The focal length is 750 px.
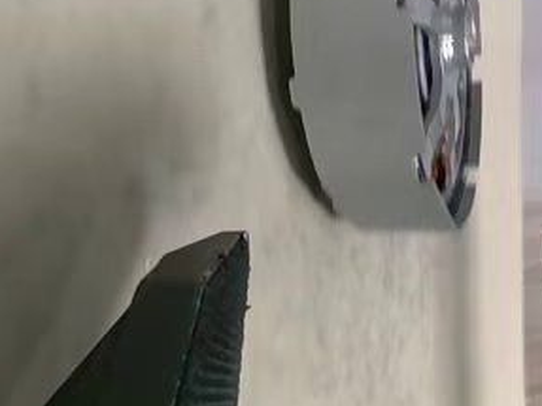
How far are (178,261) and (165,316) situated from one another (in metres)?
0.015

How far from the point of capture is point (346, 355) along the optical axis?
0.618 feet

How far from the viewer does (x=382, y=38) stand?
0.143 m

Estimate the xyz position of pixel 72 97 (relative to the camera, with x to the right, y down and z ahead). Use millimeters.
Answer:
(-25, -13, 96)

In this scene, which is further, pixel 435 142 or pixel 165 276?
pixel 435 142

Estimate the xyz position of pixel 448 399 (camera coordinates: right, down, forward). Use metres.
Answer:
(0.073, 0.081, 0.306)

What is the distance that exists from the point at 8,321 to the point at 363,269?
12.9 centimetres

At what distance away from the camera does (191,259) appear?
0.306 ft

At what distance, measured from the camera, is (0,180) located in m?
0.084

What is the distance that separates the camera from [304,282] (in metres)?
0.165

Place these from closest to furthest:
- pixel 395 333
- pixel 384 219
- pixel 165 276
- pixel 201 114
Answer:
1. pixel 165 276
2. pixel 201 114
3. pixel 384 219
4. pixel 395 333

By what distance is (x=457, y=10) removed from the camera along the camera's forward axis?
18.6 centimetres

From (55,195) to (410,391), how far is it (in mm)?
180

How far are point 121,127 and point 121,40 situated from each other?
0.041 feet

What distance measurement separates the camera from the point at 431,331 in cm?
27.9

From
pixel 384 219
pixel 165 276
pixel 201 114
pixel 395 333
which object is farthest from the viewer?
pixel 395 333

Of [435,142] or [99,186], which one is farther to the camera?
[435,142]

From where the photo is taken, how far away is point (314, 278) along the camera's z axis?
170 millimetres

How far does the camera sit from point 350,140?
15.5 cm

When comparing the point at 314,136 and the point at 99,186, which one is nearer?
the point at 99,186

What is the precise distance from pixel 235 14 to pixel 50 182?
62 millimetres

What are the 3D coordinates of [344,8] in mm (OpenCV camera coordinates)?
(14, -38, 145)

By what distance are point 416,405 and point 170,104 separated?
0.564ft
